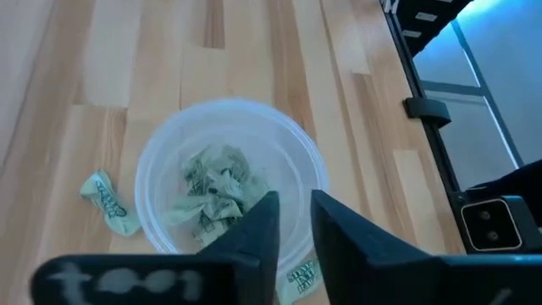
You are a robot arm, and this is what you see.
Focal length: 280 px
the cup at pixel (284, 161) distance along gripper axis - 7.7 cm
